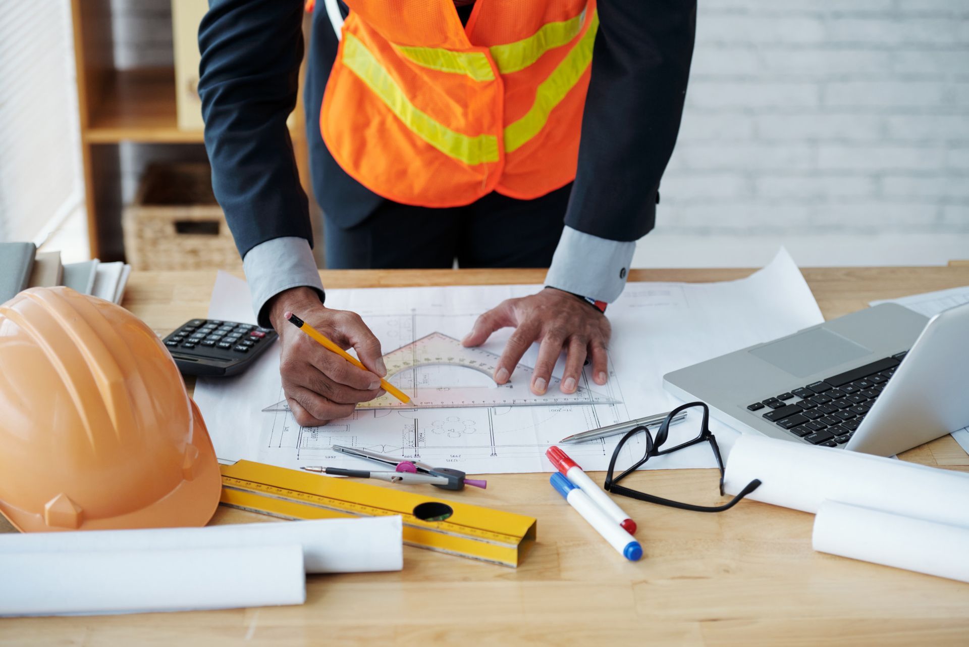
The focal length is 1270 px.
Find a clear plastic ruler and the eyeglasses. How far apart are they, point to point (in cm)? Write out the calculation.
Clear plastic ruler: pixel (463, 394), depth: about 119.4 cm
Eyeglasses: pixel (659, 451), depth: about 110.4 cm
Difference across the image: about 17.7 cm
Depth difference = 119.4 - 110.4 = 9.0 cm
Total distance = sqrt(difference across the image^2 + depth difference^2) = sqrt(17.7^2 + 9.0^2) = 19.9 cm
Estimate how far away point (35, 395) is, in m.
0.954
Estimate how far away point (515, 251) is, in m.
1.585
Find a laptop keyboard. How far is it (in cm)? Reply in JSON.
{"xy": [830, 402], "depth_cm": 116.1}
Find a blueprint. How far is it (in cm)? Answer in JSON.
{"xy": [505, 430], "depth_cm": 113.9}
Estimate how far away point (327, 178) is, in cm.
155.5
